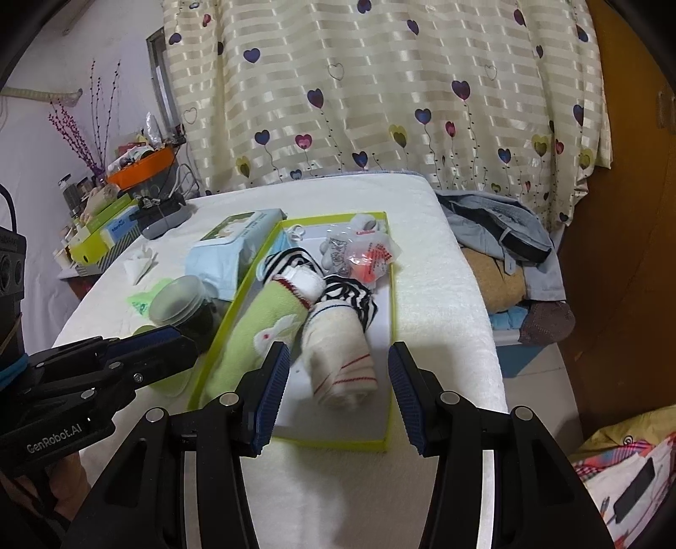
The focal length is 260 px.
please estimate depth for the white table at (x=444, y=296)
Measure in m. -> about 0.249 m
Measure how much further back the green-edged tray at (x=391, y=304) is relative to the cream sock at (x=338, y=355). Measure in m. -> about 0.057 m
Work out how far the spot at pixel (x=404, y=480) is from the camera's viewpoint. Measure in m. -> about 0.131 m
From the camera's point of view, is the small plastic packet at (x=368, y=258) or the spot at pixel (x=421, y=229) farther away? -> the spot at pixel (x=421, y=229)
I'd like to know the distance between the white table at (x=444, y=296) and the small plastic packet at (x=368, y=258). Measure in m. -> about 0.090 m
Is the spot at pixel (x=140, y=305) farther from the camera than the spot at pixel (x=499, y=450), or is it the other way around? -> the spot at pixel (x=140, y=305)
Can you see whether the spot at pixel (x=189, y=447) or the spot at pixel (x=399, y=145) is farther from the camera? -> the spot at pixel (x=399, y=145)
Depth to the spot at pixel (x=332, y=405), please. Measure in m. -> about 0.161 m
